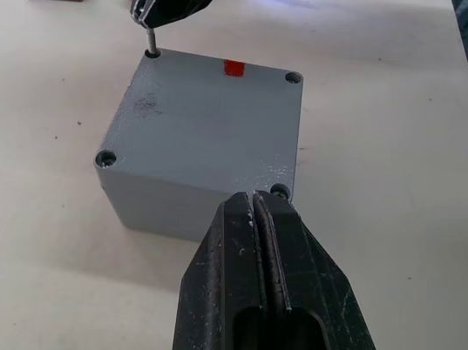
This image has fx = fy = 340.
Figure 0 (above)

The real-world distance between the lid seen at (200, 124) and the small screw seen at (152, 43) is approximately 4.8 cm.
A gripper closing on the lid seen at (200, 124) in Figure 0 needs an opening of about 7.4 cm.
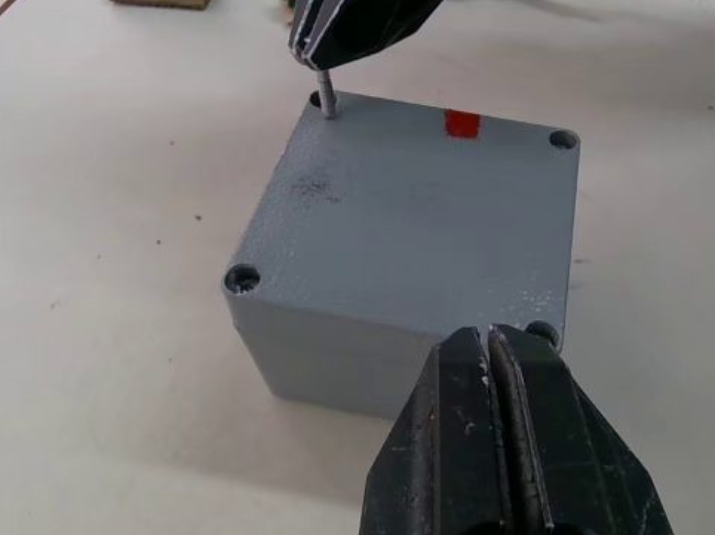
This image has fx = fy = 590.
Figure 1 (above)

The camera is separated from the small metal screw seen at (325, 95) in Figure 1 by 15.5 cm.
